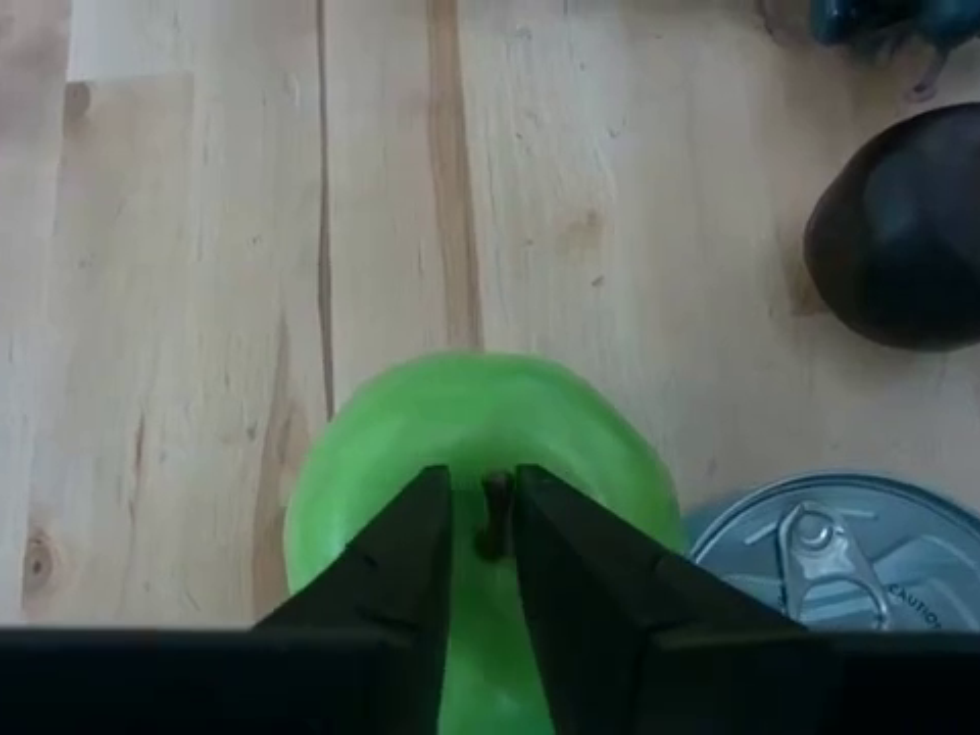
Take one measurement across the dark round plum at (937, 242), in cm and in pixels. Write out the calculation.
Physical span ~ 5.6 cm
Edge pixels: (937, 109), (937, 350)
Span in pixels = 350 - 109 = 241 px
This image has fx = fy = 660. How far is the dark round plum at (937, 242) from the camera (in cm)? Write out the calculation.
Depth = focal length * physical span / span in pixels = 660 * 5.6 / 241 = 15.3 cm
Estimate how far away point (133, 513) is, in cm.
18.2
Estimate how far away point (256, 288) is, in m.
0.196
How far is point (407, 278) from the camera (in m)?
0.194
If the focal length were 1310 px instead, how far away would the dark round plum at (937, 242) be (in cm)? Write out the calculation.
Depth = focal length * physical span / span in pixels = 1310 * 5.6 / 241 = 30.4 cm
